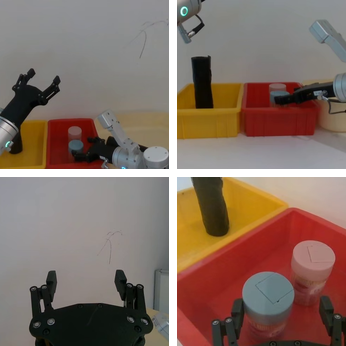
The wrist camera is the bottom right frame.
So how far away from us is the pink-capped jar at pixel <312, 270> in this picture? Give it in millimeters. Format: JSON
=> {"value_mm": 199}
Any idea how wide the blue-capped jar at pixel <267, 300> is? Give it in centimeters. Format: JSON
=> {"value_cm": 4.8}
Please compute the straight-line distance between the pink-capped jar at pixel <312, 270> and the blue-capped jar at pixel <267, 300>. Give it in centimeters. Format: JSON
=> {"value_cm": 6.4}
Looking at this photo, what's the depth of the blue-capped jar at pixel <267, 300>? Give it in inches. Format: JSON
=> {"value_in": 6.5}
